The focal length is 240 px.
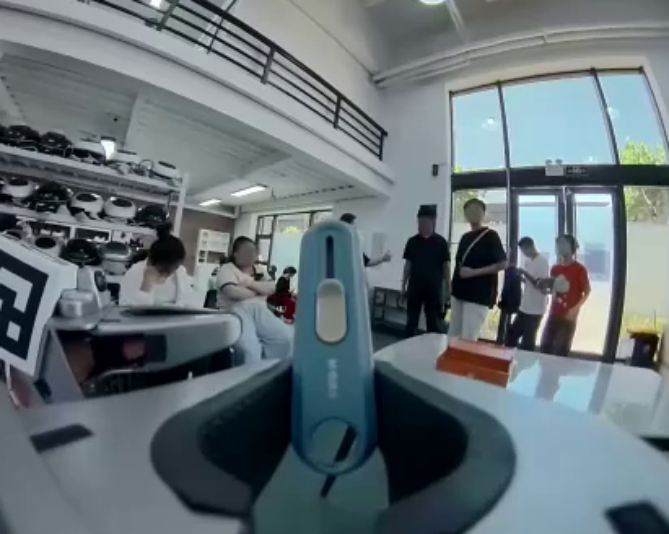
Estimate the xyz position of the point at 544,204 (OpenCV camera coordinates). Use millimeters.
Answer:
(2950, -827, 2724)

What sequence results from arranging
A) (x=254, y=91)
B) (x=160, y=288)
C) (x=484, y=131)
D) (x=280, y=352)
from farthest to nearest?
1. (x=484, y=131)
2. (x=254, y=91)
3. (x=280, y=352)
4. (x=160, y=288)

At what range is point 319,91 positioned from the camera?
115.05 inches

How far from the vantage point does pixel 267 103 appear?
2.257 meters

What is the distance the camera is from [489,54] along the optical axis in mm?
2582

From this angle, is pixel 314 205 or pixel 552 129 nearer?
pixel 552 129

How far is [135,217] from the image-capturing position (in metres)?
1.728

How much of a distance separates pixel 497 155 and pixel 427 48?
2.496 m

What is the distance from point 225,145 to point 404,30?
3.979m

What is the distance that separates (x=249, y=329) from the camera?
159.6 centimetres

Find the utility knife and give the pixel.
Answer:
[331, 334]

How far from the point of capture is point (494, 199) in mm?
3212

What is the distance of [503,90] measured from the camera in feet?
9.674

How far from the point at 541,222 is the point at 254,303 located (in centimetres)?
371.9

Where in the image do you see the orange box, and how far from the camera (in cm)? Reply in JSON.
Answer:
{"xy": [476, 360], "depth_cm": 74.7}

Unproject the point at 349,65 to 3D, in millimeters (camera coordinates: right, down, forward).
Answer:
(232, -3390, 3369)

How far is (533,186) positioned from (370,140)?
2.700 meters

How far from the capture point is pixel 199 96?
182.0 cm

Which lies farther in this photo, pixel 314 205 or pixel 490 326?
pixel 314 205
